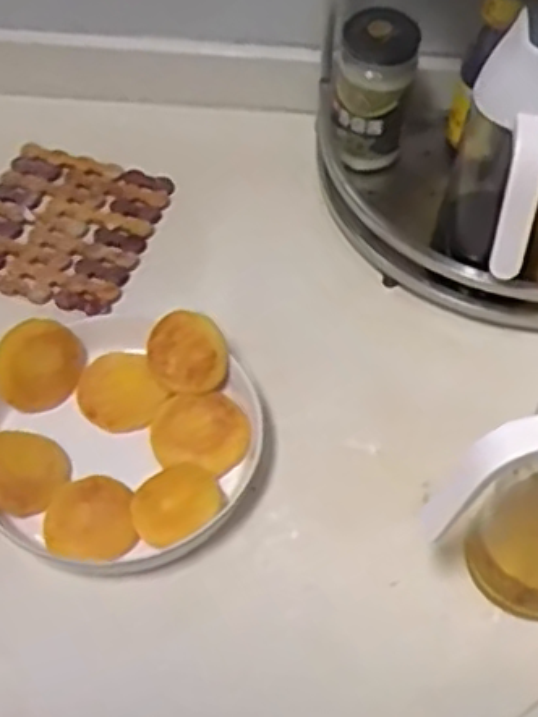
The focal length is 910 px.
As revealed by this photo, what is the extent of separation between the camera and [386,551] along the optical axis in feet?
1.895

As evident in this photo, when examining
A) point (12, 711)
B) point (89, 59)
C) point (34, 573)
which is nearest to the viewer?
point (12, 711)

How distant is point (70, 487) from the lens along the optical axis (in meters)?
0.580

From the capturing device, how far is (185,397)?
62.4cm

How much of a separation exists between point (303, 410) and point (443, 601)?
16.5 centimetres

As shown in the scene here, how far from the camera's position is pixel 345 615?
1.808 ft

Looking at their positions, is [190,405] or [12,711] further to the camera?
[190,405]

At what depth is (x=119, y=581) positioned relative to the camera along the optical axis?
0.551 metres

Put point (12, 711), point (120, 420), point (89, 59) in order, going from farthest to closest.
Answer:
1. point (89, 59)
2. point (120, 420)
3. point (12, 711)

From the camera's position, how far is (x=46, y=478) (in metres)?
0.578

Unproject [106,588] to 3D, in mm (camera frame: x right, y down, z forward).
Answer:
(-98, 139, 547)

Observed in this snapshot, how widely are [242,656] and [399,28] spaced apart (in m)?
0.461

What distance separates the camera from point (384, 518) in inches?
23.25

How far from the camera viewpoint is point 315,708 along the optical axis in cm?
51.6

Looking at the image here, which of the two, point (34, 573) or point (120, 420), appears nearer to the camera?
point (34, 573)

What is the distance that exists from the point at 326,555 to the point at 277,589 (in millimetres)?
40

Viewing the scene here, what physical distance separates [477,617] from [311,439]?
0.163m

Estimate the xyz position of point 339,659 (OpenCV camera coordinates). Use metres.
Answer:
(0.042, 0.180, 0.534)

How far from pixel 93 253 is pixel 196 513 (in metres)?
0.262

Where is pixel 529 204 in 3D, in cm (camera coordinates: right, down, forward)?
(16.2, -9.5, 56.9)

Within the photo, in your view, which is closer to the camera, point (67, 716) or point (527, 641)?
point (67, 716)

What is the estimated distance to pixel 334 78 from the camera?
0.742 meters

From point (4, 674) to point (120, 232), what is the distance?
0.361 metres
